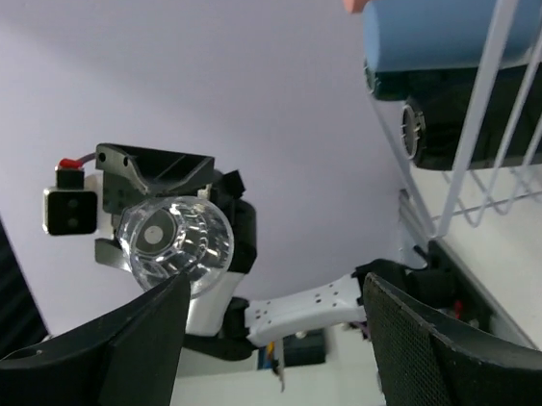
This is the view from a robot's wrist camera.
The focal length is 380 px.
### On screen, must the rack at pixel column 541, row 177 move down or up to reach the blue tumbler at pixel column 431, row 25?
Up.

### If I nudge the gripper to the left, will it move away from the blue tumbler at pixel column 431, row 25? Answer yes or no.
Yes.

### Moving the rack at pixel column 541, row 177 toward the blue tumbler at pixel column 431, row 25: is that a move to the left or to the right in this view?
Left.

